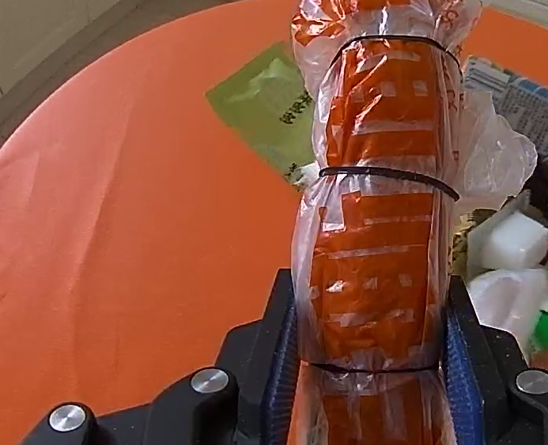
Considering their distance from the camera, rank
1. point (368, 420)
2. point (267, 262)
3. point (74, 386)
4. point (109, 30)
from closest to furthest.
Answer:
1. point (368, 420)
2. point (74, 386)
3. point (267, 262)
4. point (109, 30)

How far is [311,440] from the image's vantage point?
4.12 inches

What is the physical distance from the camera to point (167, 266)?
281mm

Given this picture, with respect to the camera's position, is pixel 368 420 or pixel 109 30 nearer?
pixel 368 420

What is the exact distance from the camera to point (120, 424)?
81 millimetres

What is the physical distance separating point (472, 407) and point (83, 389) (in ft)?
0.684

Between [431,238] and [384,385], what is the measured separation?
0.033 m

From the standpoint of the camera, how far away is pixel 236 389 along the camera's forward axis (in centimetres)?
8.3

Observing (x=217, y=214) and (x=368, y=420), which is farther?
(x=217, y=214)

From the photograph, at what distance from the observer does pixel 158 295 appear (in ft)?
0.880

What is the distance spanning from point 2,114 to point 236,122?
138.2 cm

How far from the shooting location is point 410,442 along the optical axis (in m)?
0.097

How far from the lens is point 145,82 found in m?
0.375

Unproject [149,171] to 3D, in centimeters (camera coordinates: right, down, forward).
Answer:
(-8.4, -3.2, 32.5)

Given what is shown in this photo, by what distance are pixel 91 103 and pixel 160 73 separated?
0.064m

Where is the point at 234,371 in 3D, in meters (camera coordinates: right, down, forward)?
(-0.008, 0.027, 0.087)

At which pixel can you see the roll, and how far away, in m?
(376, 235), 0.102 m

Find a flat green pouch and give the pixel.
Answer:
[267,105]

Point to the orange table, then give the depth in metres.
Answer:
[113,243], 0.290 metres

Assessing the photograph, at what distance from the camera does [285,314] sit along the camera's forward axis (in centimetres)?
10.3
